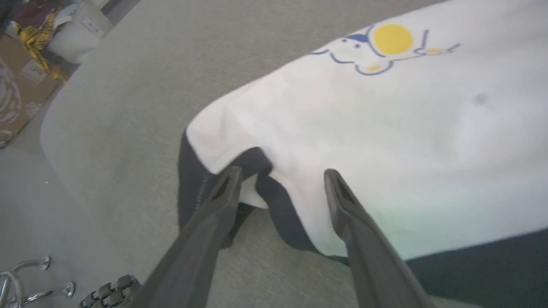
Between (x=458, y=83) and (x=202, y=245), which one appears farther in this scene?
(x=458, y=83)

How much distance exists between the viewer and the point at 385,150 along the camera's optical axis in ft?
0.412

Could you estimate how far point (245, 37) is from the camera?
0.231m

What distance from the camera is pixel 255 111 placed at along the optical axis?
0.468 ft

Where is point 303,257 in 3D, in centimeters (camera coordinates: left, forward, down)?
(-1.9, 13.6, 6.8)

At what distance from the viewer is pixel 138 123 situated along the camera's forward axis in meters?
0.240

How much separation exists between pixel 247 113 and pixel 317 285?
0.118 metres

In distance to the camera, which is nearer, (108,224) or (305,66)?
(305,66)

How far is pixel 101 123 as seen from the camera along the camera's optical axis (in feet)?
0.874

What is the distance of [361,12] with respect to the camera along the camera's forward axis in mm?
197

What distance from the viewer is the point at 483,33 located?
0.446ft

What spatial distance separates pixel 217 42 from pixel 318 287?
0.260m

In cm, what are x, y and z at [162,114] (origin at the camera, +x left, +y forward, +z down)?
(12.4, 23.0, -4.3)

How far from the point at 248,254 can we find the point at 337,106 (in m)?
0.120

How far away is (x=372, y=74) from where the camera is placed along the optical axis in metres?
0.138

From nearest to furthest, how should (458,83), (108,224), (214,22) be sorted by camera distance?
1. (458,83)
2. (108,224)
3. (214,22)

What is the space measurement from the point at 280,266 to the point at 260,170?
67 mm

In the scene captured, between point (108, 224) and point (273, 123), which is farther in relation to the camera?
point (108, 224)

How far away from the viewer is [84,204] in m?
0.236

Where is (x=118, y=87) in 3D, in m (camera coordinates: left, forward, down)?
(0.212, 0.280, -0.090)

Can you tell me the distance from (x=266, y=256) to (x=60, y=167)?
31.7cm

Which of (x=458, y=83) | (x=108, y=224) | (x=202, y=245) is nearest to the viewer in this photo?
(x=202, y=245)
